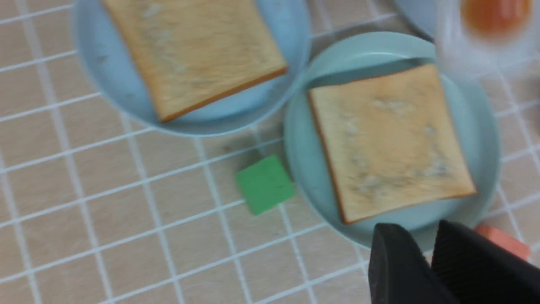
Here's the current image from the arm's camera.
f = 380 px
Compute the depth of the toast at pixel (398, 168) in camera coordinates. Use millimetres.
313 millimetres, roughly.
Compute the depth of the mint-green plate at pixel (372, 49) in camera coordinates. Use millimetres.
339 millimetres, roughly.
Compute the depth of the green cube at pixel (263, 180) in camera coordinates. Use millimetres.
282 millimetres, roughly.
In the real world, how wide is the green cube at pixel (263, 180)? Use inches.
I'd estimate 1.4 inches.
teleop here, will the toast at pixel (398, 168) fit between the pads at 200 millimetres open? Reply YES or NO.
YES.
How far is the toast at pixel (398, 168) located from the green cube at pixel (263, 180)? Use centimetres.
The distance is about 11.5 centimetres.
